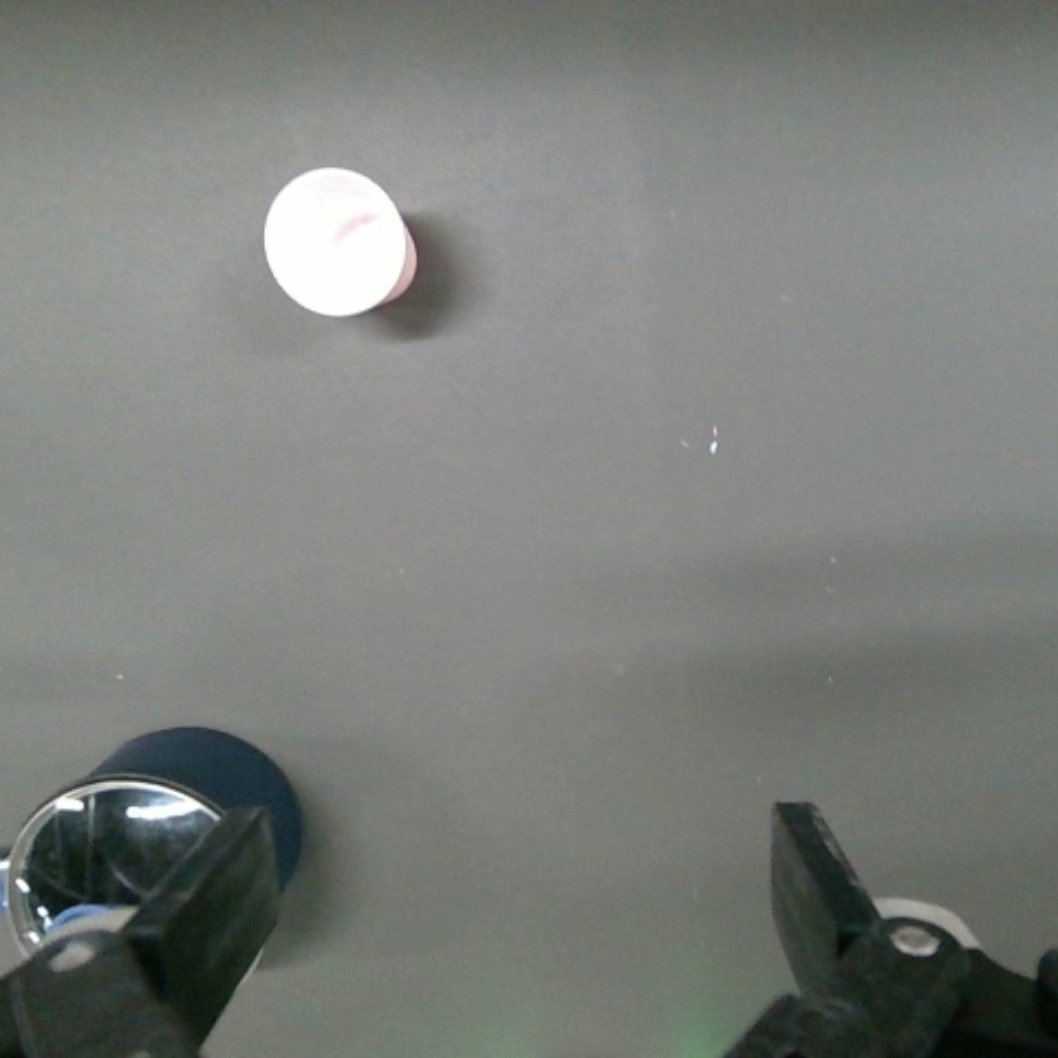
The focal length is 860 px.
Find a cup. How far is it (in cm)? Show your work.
Position in the image: (336, 241)
Opposite edges: (301, 174), (368, 308)
Span in pixels = √((368 - 301)² + (308 - 174)²) = 150 px
True span ≈ 7.8 cm
Depth = focal length × true span / span in pixels = 860 × 7.8 / 150 = 44.7 cm
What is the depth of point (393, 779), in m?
0.621
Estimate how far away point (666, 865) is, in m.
0.630
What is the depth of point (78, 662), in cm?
60.7
